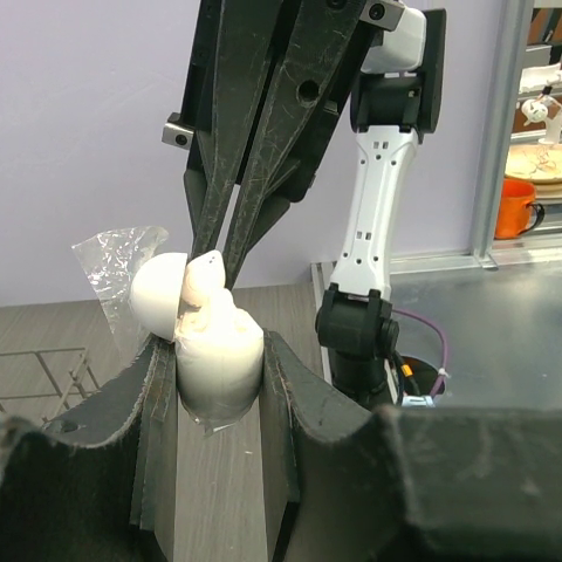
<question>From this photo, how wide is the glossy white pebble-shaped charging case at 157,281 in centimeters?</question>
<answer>1.3</answer>
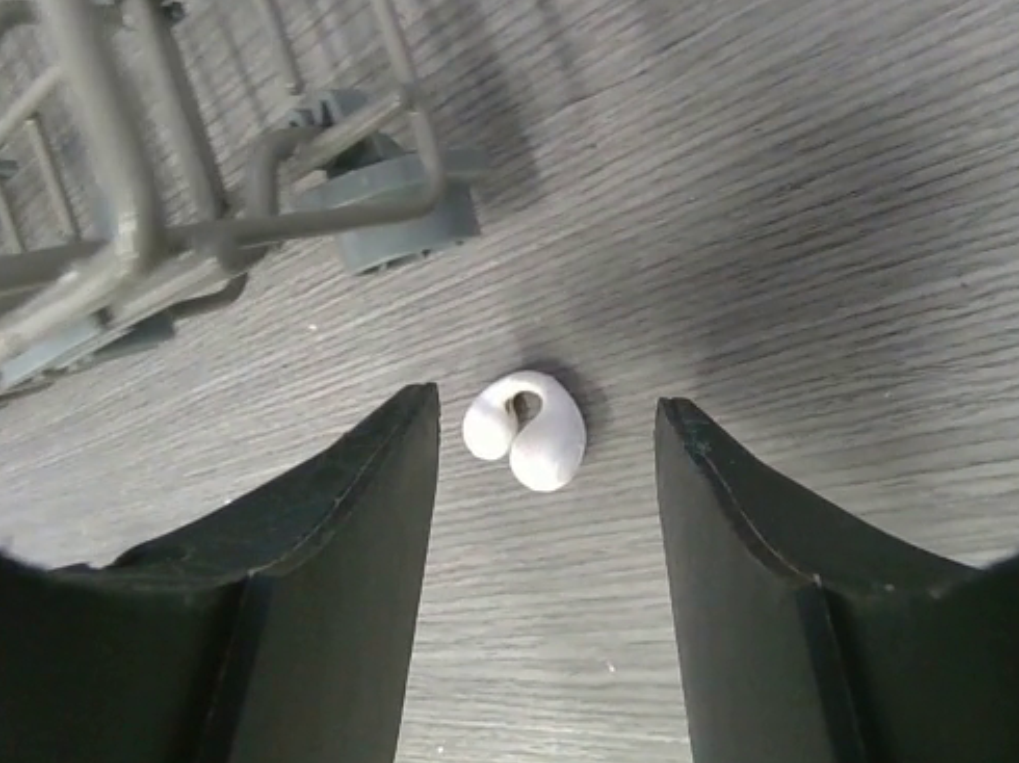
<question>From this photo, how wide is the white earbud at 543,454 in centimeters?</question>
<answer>2.5</answer>
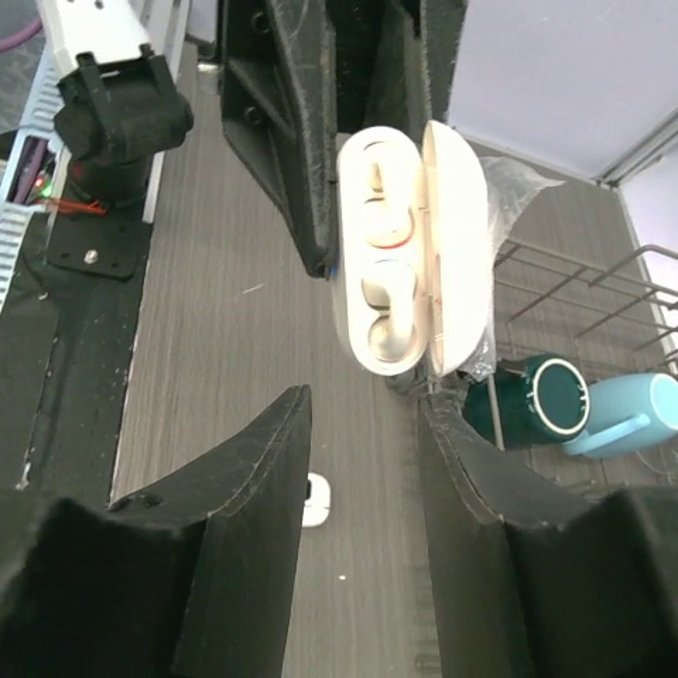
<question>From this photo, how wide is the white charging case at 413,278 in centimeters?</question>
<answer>3.8</answer>
